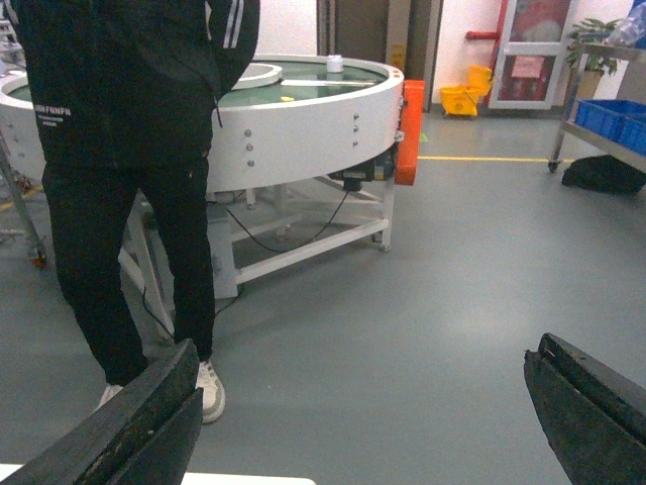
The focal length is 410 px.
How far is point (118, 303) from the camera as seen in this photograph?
3.613 ft

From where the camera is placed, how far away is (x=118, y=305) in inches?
43.43

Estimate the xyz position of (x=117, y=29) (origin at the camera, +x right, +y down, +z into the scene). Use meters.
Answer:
(-0.430, -0.454, 0.812)

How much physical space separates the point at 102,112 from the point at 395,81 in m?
1.11

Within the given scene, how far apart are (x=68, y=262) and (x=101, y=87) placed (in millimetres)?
419

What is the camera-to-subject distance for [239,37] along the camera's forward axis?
39.78 inches

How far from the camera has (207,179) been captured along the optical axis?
3.931 feet

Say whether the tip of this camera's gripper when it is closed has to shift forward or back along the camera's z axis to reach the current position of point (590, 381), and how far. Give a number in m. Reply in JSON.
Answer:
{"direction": "back", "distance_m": 0.019}

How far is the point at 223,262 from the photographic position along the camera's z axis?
1.45m

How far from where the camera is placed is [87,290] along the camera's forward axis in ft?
3.33

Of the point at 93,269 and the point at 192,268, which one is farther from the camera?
the point at 192,268

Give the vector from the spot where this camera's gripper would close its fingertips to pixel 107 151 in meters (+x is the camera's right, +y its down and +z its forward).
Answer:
(-0.504, -0.255, 0.796)

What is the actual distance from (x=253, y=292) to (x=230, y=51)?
1.05m

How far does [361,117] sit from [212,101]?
567mm

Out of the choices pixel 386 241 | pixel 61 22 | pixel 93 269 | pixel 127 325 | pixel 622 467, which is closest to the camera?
pixel 622 467

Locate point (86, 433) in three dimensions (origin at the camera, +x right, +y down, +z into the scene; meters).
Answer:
(-0.042, 0.030, 0.069)

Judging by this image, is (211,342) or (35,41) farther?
(211,342)

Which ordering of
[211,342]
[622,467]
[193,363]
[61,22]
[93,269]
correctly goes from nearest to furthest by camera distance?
[622,467] < [193,363] < [61,22] < [93,269] < [211,342]

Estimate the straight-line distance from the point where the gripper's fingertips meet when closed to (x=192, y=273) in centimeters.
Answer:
114.3

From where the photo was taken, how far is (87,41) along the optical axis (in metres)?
0.82

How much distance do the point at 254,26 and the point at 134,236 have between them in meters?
0.73

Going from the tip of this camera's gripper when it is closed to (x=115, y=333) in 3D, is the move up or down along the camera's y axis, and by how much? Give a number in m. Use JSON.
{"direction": "down", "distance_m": 0.191}

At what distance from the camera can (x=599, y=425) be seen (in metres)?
0.08

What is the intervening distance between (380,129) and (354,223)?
2.203 feet

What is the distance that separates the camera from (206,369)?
1315 mm

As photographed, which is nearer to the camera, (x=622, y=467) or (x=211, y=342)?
(x=622, y=467)

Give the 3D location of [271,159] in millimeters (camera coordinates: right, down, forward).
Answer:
(-187, -294, 1241)
